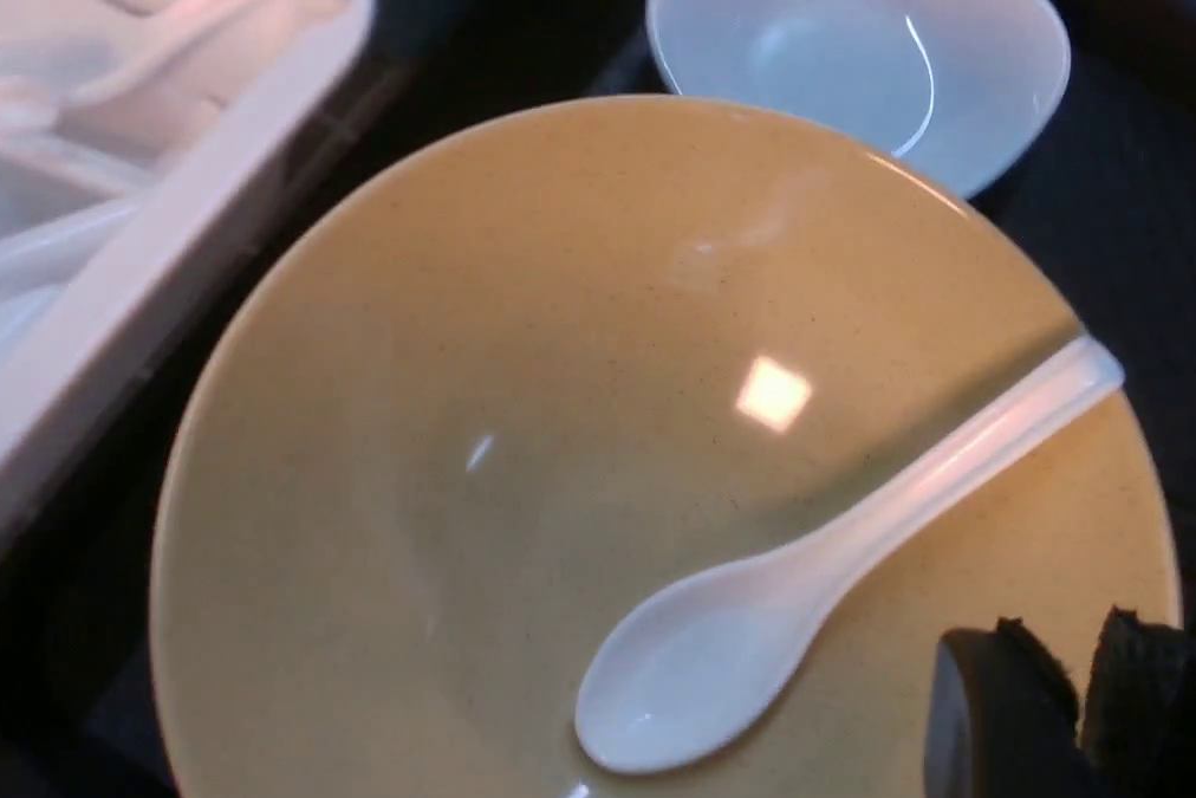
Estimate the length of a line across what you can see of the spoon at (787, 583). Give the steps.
Physical size ≈ 15.4 cm
Endpoints: (589, 756), (1043, 362)
Apparent size = √((1043 - 589)² + (756 - 362)²) = 601 px
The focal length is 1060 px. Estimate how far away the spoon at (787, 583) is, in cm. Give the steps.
Depth = focal length · physical size / apparent size = 1060 · 15.4 / 601 = 27.2 cm
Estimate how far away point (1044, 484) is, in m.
0.28
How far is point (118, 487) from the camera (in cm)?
30.0
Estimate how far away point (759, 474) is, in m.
0.31
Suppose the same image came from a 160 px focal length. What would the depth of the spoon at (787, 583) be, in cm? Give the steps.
Depth = focal length · physical size / apparent size = 160 · 15.4 / 601 = 4.1 cm
